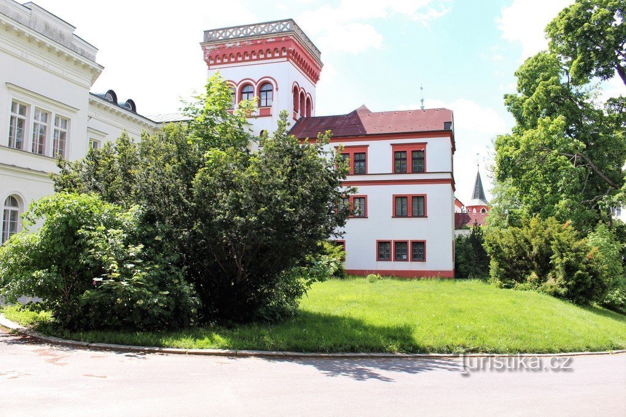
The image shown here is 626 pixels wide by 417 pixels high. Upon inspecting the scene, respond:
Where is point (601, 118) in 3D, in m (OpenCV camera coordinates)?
(16.92, -5.31, 28.45)

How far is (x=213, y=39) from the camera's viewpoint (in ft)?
129

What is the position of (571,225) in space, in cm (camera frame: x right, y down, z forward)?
(1395, 92, 2617)

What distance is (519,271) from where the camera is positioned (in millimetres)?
27531

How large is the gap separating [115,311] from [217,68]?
32114mm

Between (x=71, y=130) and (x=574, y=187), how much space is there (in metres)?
26.3

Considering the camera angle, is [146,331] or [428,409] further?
[146,331]

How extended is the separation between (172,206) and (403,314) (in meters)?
7.41

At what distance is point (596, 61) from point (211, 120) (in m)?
23.2

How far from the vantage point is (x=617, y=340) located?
1441cm

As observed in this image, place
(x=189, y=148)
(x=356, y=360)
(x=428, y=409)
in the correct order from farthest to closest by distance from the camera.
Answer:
(x=189, y=148) > (x=356, y=360) > (x=428, y=409)

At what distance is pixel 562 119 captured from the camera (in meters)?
27.3

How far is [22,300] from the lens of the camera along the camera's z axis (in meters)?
16.0

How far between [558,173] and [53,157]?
26.8 metres

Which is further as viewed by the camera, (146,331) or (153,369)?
(146,331)

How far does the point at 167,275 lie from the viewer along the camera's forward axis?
1097 centimetres

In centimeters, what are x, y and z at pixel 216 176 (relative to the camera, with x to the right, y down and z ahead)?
(-222, -74, 1112)

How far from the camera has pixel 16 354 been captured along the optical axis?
8797 millimetres

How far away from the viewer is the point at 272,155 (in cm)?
1155

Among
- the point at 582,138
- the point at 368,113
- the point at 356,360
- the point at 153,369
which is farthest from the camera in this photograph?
the point at 368,113

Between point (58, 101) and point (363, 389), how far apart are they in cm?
2091

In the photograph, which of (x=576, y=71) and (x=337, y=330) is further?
(x=576, y=71)

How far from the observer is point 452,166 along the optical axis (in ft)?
116
